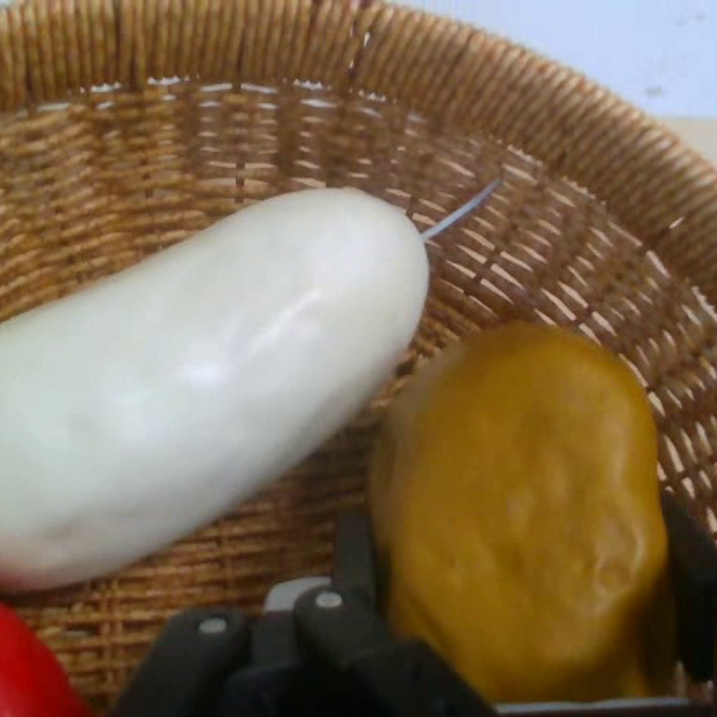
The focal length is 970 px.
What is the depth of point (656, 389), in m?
0.229
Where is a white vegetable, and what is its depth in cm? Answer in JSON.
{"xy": [117, 415], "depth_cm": 18.5}
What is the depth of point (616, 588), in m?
0.150
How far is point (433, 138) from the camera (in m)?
0.228
